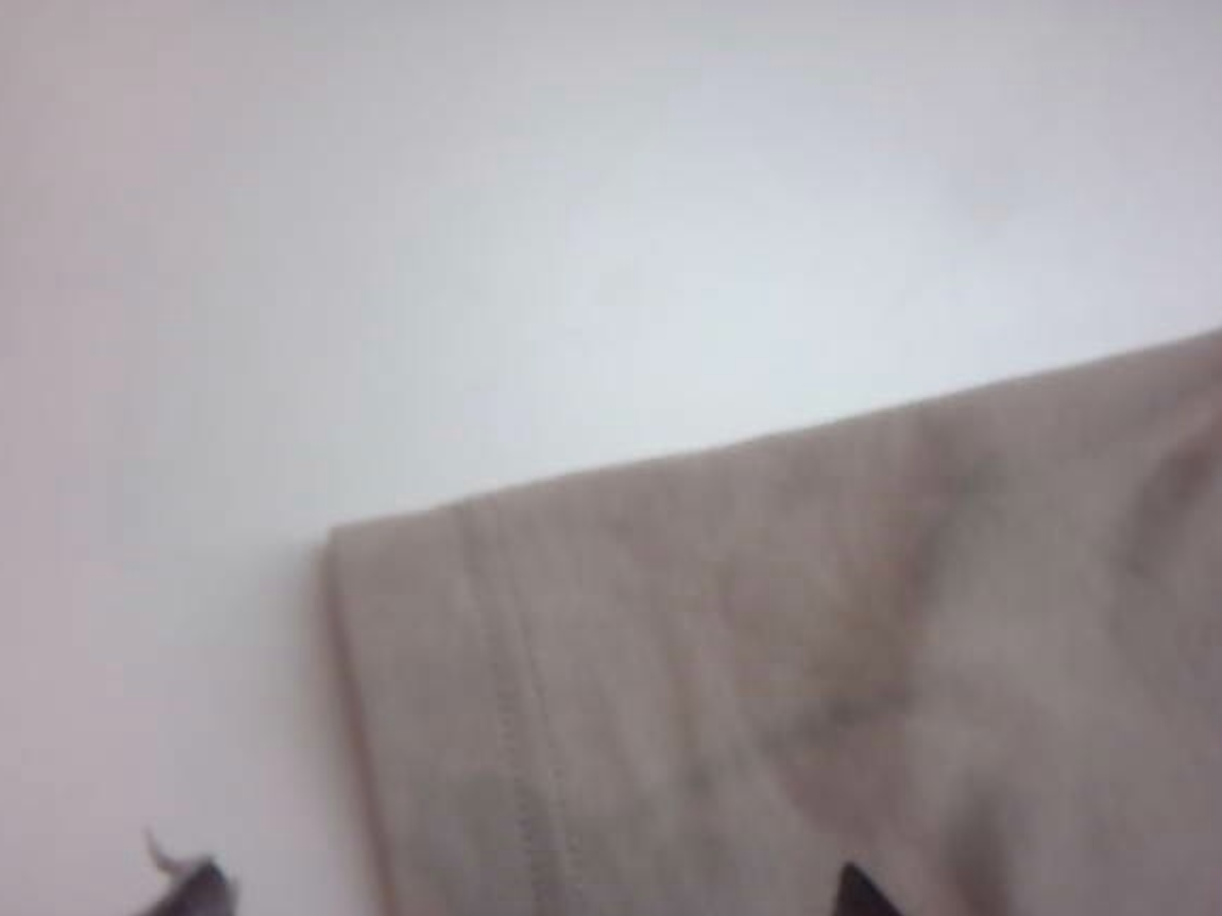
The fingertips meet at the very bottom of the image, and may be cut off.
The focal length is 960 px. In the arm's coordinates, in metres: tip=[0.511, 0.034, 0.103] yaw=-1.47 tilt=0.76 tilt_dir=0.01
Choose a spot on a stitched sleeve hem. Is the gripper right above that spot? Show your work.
Stitched sleeve hem: pixel (525, 785)
Where the gripper would land: (522, 844)
Gap right in the image ≈ 0.000 m
Gap up in the image ≈ 0.008 m
Image right, in the arm's axes = (cos(yaw), sin(yaw)) = (cos(-1.47), sin(-1.47)) = (0.101, -0.995)
Image up, in the arm's axes = (-sin(yaw), cos(yaw)) = (0.995, 0.101)
Move = gap right * image right + gap up * image up = 0.000 * (0.101, -0.995) + 0.008 * (0.995, 0.101) = (0.008, 0.001) m
Goal = tip + move = (0.511, 0.034) + (0.008, 0.001) = (0.519, 0.035) m
Length of the move = sqrt(0.008^2 + 0.001^2) = 0.008 m
Lined up (within 0.02 m)? 0.008 < 0.02, so yes
